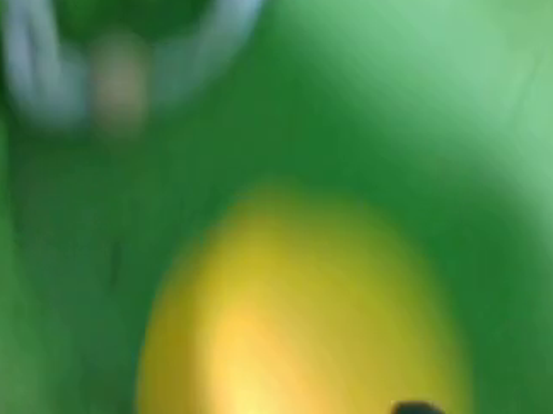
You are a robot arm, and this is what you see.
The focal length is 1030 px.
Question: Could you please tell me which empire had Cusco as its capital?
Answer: The Inca Empire

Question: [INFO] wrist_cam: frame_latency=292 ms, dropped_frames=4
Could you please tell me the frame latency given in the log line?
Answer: 292 ms

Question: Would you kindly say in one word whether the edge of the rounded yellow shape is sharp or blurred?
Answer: Blurred

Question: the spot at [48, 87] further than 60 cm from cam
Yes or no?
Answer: No

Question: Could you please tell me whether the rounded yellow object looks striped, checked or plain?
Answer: Plain, with no pattern

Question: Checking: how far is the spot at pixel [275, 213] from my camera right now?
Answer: Around 26.8 cm

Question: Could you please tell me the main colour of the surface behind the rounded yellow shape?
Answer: The surface is mainly green.

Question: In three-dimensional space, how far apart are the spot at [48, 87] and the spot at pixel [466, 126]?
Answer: Around 10.8 cm

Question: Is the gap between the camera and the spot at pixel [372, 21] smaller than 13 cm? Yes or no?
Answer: No

